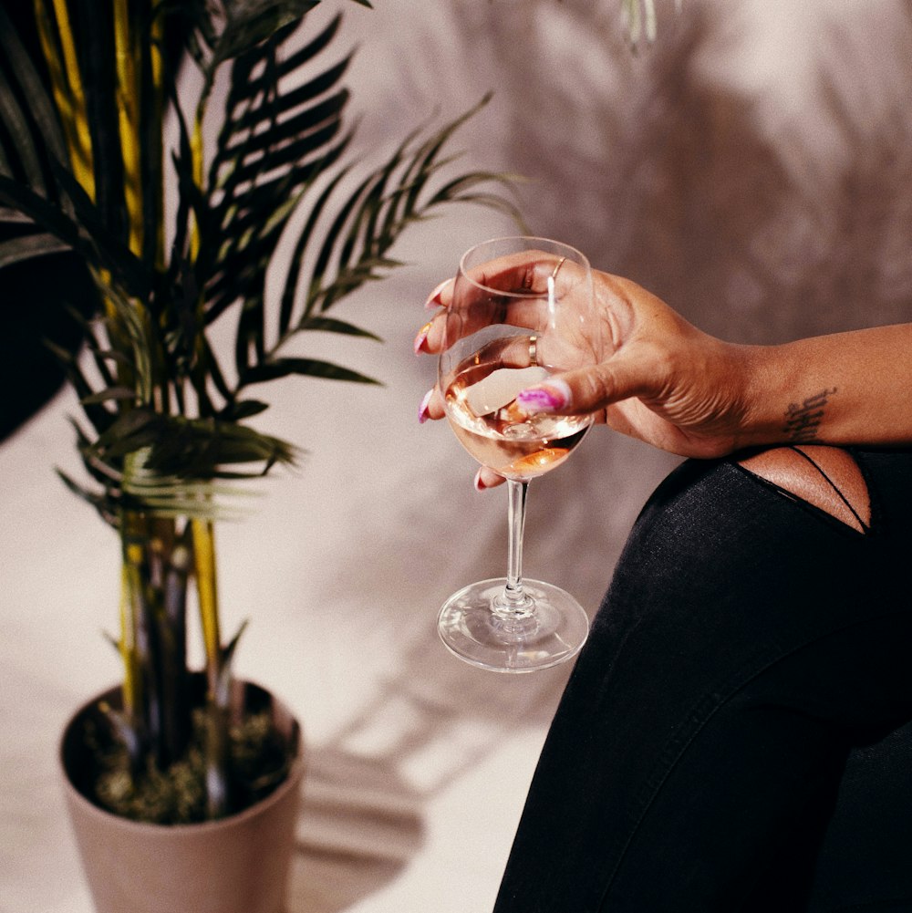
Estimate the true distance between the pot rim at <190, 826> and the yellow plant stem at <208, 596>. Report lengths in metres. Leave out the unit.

0.158

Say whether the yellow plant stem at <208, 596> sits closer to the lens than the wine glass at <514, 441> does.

no

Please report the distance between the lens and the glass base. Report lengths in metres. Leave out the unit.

0.902

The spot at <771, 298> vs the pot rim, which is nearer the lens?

pot rim

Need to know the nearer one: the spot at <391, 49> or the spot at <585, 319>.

spot at <585, 319>

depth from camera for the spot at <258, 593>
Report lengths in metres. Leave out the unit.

1.617

